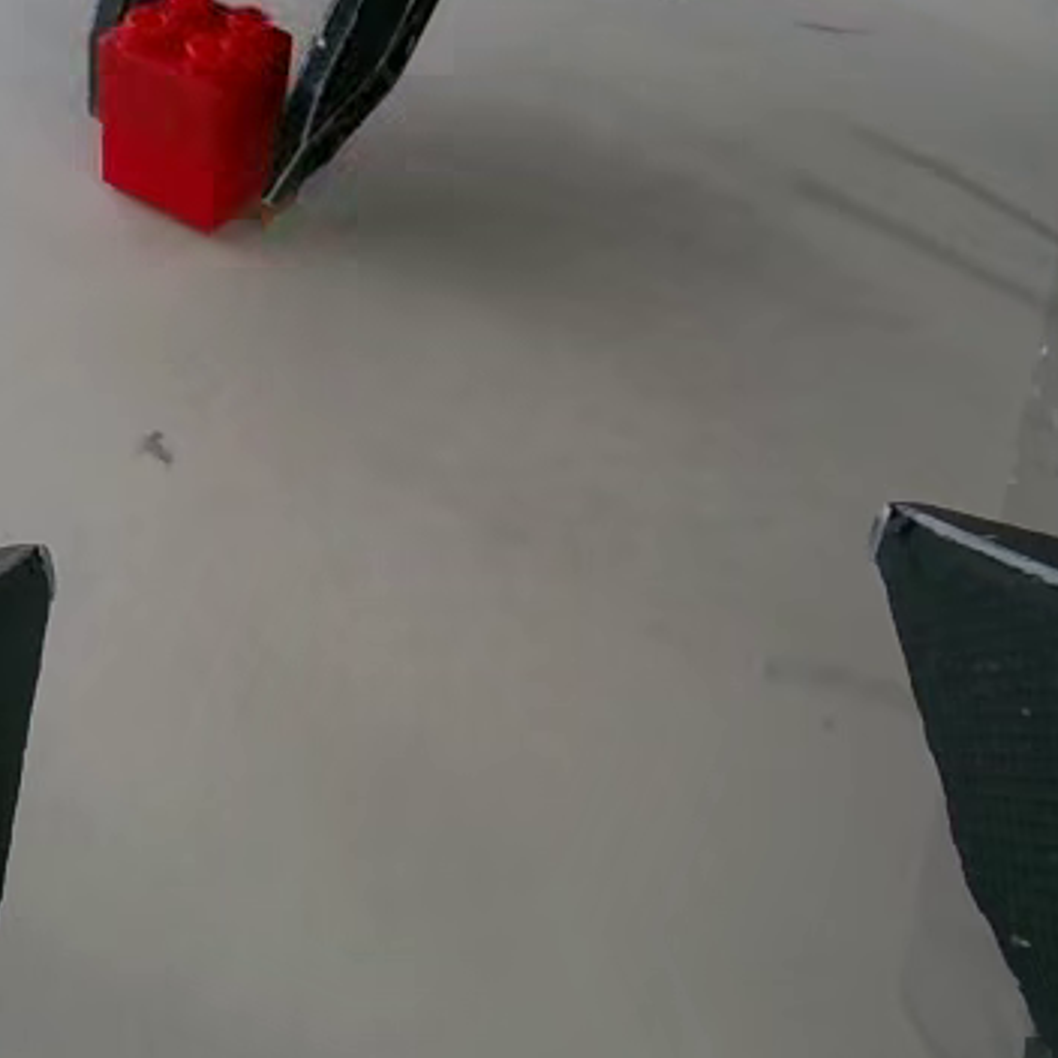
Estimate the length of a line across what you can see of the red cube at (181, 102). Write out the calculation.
Actual size ~ 4.0 cm
Edge pixels: (101, 88), (278, 120)
Apparent size = sqrt((278 - 101)**2 + (120 - 88)**2) = 180 px
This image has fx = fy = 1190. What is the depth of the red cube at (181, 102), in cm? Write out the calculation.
Distance from the camera = focal length * actual size / apparent size = 1190 * 4.0 / 180 = 26.4 cm
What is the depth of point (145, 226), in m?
0.271
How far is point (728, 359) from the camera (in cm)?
26.9
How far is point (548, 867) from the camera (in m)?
0.185
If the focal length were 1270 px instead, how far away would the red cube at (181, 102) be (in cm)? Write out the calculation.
Distance from the camera = focal length * actual size / apparent size = 1270 * 4.0 / 180 = 28.2 cm
